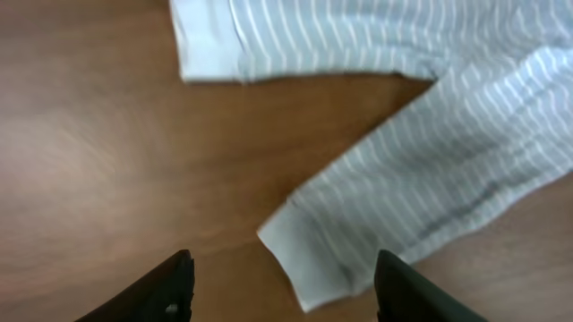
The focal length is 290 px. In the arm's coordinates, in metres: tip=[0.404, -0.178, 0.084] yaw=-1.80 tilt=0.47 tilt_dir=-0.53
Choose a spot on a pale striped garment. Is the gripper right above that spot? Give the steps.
Pale striped garment: pixel (474, 146)
Where the gripper would land: (264, 211)
Error right in the image ≈ 0.154 m
Error up in the image ≈ 0.044 m
Image right, in the arm's axes = (cos(yaw), sin(yaw)) = (cos(-1.80), sin(-1.80)) = (-0.227, -0.974)
Image up, in the arm's axes = (-sin(yaw), cos(yaw)) = (0.974, -0.227)
Move = error right × image right + error up × image up = 0.154 × (-0.227, -0.974) + 0.044 × (0.974, -0.227) = (0.008, -0.160) m
New position = tip + move = (0.404, -0.178) + (0.008, -0.160) = (0.412, -0.338) m
Length of the move = √(0.008² + (-0.160)²) = 0.160 m
Lined up (within 0.02 m)? 0.160 ≥ 0.02, so no
